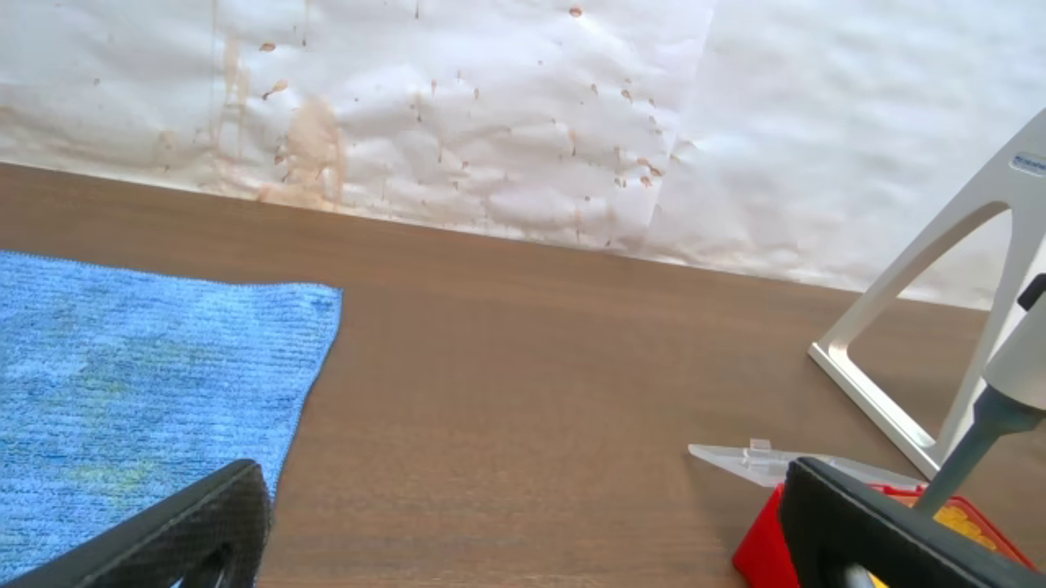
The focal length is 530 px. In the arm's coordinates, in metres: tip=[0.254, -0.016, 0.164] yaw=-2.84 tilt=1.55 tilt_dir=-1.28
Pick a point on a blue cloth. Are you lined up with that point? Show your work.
Blue cloth: pixel (160, 365)
Spot straight below the gripper: below the image
Offset right in the image ≈ -0.205 m
Offset up in the image ≈ 0.193 m
Image right, in the arm's axes = (cos(yaw), sin(yaw)) = (cos(-2.84), sin(-2.84)) = (-0.955, -0.297)
Image up, in the arm's axes = (-sin(yaw), cos(yaw)) = (0.297, -0.955)
Move = offset right × image right + offset up × image up = -0.205 × (-0.955, -0.297) + 0.193 × (0.297, -0.955) = (0.253, -0.123) m
New position = tip + move = (0.254, -0.016) + (0.253, -0.123) = (0.507, -0.139) m
Length of the move = √(0.253² + (-0.123)²) = 0.281 m
Lined up (within 0.02 m)? 0.281 ≥ 0.02, so no
